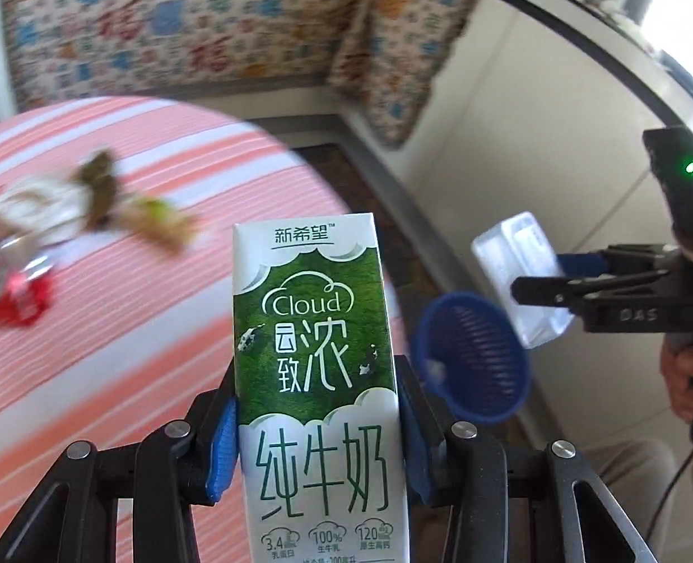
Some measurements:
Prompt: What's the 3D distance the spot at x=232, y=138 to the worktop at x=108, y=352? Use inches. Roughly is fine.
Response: ~10 inches

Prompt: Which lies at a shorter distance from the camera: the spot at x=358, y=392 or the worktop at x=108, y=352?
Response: the spot at x=358, y=392

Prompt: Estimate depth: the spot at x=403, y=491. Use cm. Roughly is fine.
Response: ~8 centimeters

